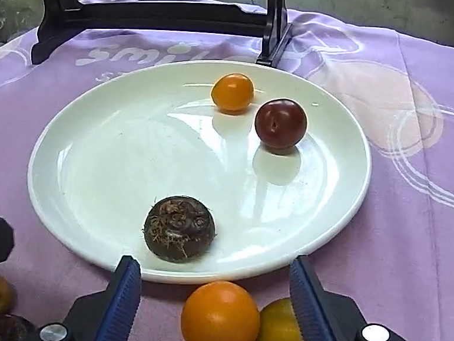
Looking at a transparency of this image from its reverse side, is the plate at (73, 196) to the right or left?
right
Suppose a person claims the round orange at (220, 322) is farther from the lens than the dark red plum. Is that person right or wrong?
wrong
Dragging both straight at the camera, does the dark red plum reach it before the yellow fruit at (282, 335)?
no
